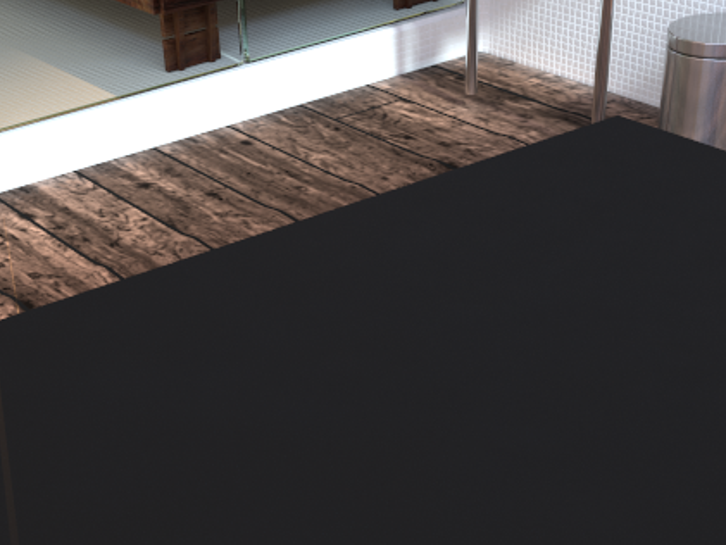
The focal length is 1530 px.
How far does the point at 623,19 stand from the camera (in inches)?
148

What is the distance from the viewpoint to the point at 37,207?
3.35 meters

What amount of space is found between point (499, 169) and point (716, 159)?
183mm

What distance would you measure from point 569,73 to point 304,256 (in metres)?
2.83

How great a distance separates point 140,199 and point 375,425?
8.04 ft

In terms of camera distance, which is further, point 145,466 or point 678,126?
point 678,126

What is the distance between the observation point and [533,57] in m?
4.05

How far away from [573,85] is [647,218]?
2.70 meters

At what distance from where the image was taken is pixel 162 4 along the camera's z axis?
11.7 feet

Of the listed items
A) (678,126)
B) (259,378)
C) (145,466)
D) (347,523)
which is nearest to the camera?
(347,523)

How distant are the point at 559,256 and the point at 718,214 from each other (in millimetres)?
147

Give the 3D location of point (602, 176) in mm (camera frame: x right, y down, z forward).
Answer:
(201, -79, 1349)

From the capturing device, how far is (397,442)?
0.97 m

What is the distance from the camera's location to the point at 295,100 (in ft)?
12.7

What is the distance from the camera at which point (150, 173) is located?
3510 millimetres

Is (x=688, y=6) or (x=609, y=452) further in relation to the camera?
(x=688, y=6)

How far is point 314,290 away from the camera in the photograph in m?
1.17

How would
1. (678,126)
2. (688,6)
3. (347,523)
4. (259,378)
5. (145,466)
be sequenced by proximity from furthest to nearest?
(688,6), (678,126), (259,378), (145,466), (347,523)

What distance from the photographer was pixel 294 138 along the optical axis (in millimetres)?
3672

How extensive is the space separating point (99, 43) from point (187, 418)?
2.61 meters

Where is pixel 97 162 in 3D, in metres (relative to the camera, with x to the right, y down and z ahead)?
(-0.62, -0.26, 3.57)

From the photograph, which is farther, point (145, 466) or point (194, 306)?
point (194, 306)

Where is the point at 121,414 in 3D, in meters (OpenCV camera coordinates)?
(-0.16, 0.09, 1.01)
